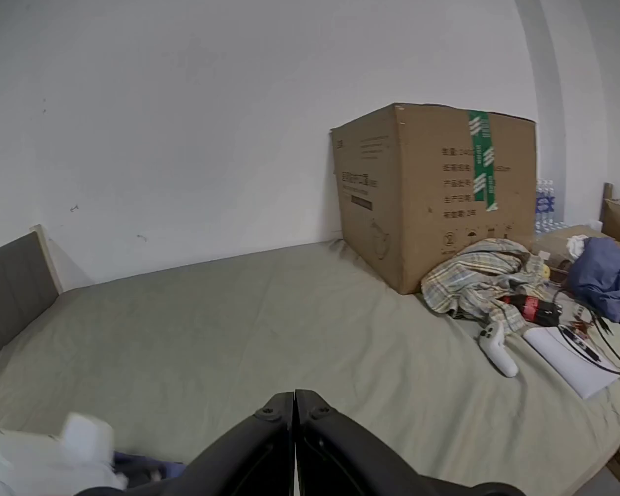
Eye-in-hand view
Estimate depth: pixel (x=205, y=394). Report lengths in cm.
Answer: 44.1
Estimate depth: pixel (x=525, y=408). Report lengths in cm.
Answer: 31.2
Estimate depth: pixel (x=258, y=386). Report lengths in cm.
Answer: 45.9
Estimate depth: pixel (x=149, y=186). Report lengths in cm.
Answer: 108.4
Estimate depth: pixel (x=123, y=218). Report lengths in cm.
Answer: 109.5
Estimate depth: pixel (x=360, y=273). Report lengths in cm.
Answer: 89.6
